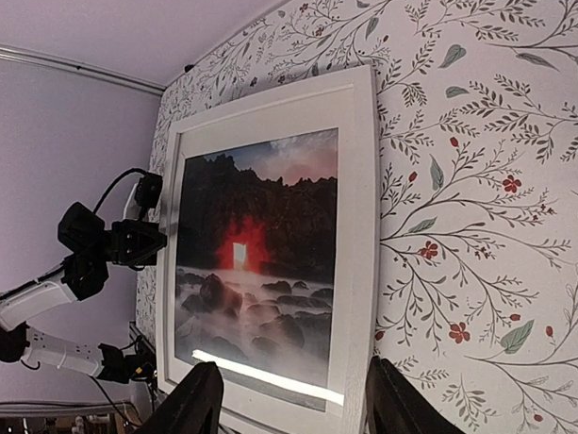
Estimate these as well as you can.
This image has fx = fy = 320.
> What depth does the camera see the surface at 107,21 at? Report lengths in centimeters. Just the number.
53.9
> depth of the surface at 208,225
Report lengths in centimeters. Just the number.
46.9
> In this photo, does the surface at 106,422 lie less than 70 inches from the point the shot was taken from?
yes
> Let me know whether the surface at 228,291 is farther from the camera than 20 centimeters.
yes
